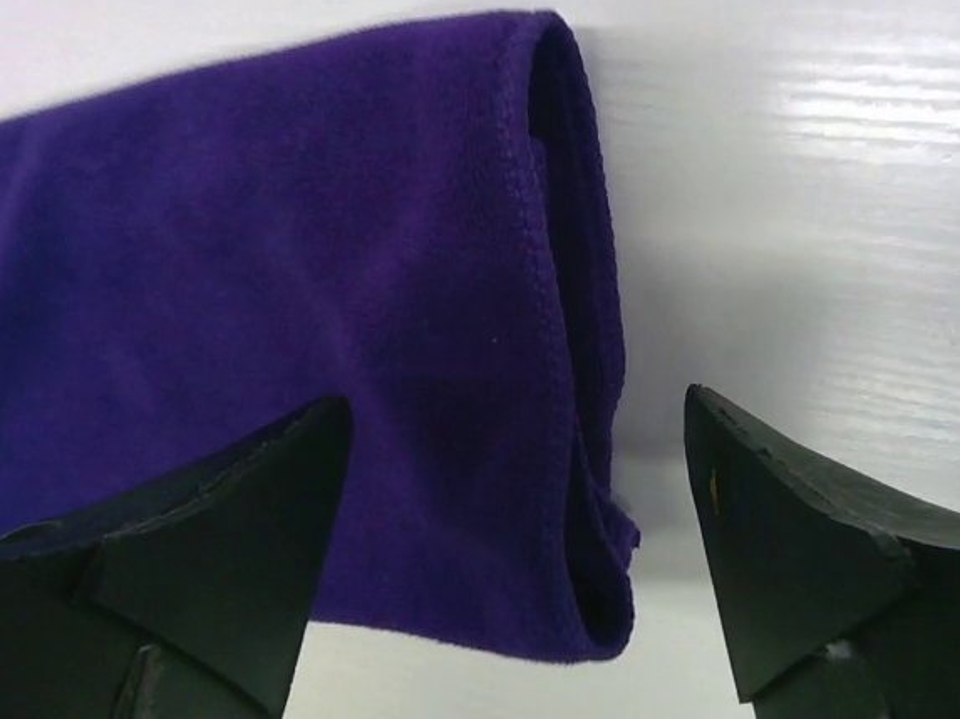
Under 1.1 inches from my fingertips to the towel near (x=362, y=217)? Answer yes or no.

No

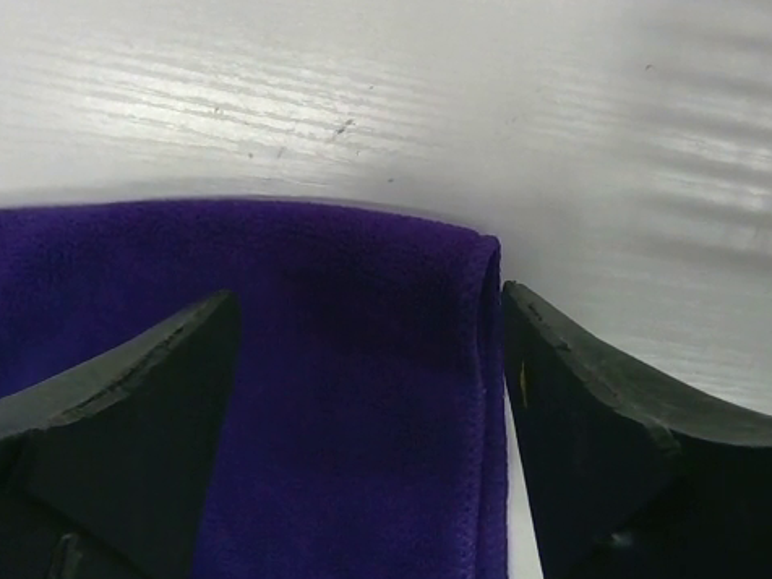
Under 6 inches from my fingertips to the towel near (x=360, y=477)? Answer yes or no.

Yes

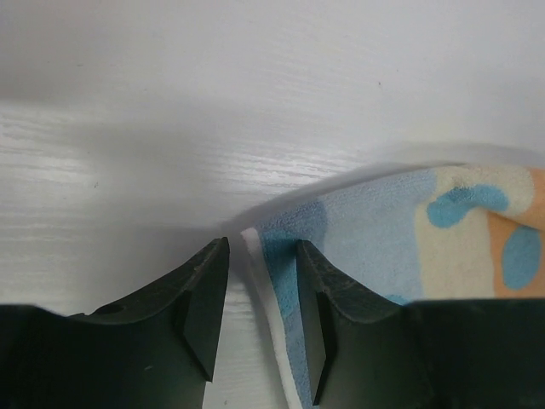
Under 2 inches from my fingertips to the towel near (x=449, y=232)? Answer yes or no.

No

